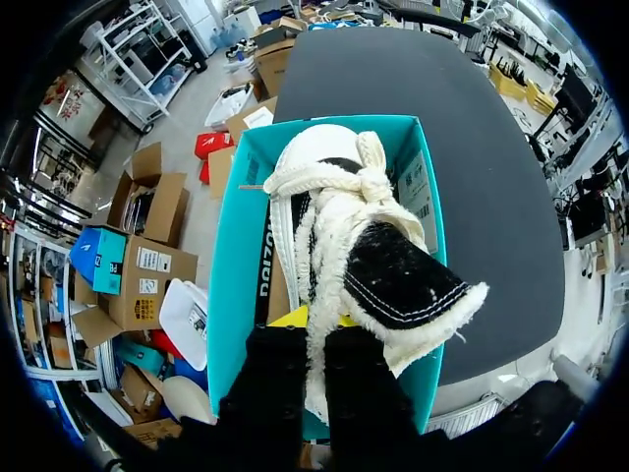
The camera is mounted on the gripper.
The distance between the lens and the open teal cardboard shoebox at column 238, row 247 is 225 millimeters.
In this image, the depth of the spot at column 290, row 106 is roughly 431 millimeters.
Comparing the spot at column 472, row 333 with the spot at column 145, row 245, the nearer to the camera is the spot at column 472, row 333.
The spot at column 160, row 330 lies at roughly 839 millimeters from the camera.
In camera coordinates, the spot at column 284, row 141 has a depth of 253 millimeters.
